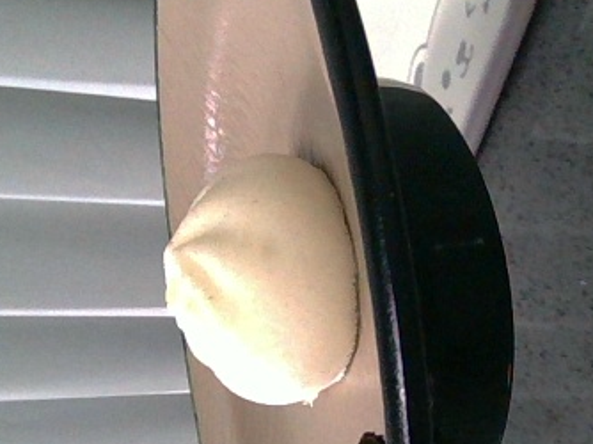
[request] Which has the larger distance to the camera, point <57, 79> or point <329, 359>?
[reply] Point <57, 79>
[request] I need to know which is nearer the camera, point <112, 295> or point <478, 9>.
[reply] Point <478, 9>
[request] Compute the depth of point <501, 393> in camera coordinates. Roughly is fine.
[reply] 5 inches
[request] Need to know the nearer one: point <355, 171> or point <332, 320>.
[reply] Point <355, 171>
